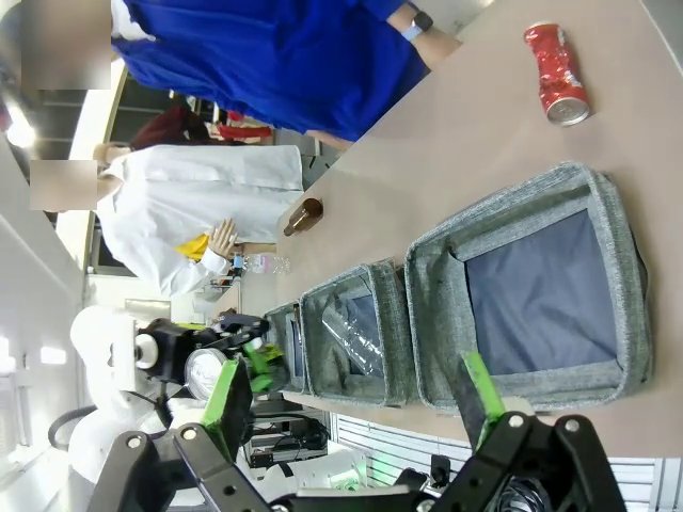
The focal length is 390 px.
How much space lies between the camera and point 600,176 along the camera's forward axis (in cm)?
28.6

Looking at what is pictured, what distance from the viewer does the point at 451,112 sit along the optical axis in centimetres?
55.9

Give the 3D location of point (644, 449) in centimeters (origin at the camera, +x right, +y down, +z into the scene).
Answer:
(30.2, 18.6, 26.7)

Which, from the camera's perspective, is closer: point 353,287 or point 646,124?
point 646,124

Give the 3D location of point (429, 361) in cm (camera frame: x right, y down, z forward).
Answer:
(11.6, 13.0, 49.5)

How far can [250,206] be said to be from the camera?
4.144 ft

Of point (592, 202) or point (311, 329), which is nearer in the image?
point (592, 202)

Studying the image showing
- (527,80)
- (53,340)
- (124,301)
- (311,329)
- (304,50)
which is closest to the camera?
(527,80)

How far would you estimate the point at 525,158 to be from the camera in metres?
0.44

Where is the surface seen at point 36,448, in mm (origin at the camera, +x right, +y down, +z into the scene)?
(-2714, 1643, 2350)

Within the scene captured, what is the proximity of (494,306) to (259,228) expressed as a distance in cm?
99.0

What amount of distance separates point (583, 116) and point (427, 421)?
1.626ft

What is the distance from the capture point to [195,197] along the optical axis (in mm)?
1198

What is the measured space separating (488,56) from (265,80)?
40.7cm

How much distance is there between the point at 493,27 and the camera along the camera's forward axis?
46.7 cm

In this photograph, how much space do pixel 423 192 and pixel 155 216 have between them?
92.4 centimetres

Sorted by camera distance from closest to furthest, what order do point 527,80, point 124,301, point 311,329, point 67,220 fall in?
point 527,80, point 311,329, point 67,220, point 124,301

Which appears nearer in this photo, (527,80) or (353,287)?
(527,80)

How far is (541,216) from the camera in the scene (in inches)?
15.62

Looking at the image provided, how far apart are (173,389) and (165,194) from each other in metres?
0.91

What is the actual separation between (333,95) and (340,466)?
3.058 feet

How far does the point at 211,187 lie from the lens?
4.007 ft

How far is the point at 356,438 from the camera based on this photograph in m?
1.02
